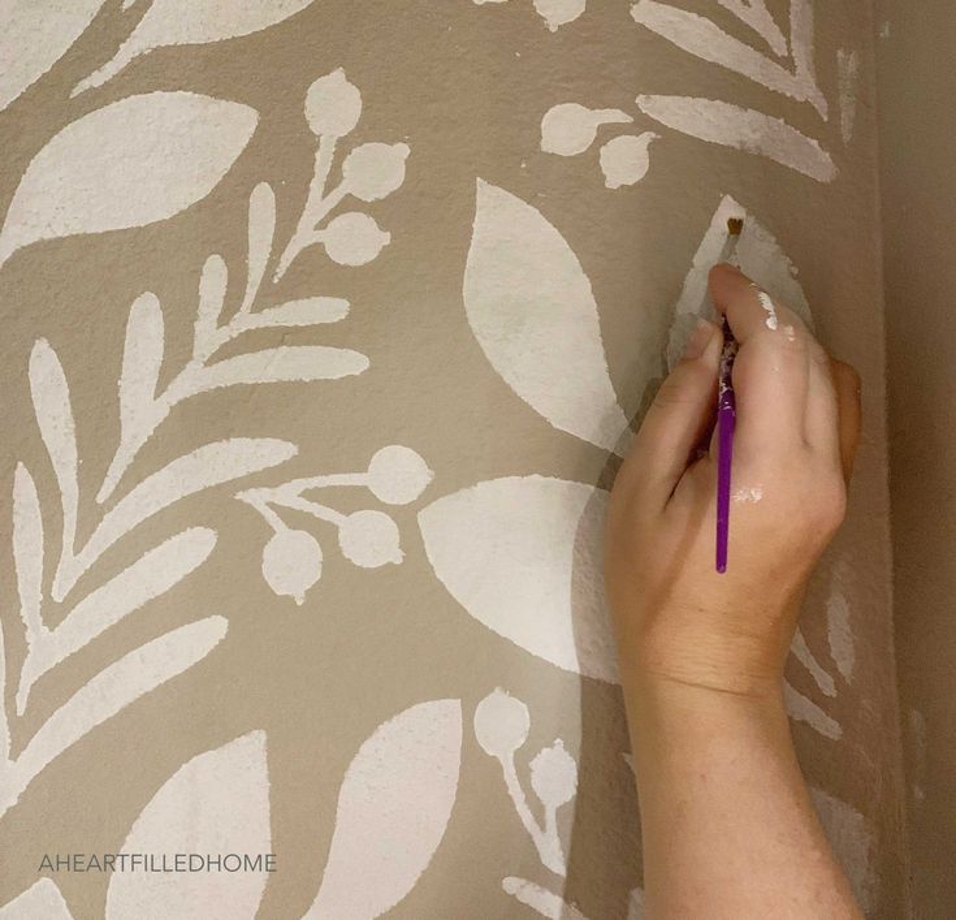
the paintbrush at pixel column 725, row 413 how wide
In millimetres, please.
8

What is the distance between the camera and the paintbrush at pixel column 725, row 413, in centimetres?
64.3

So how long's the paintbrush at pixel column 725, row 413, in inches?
6.1

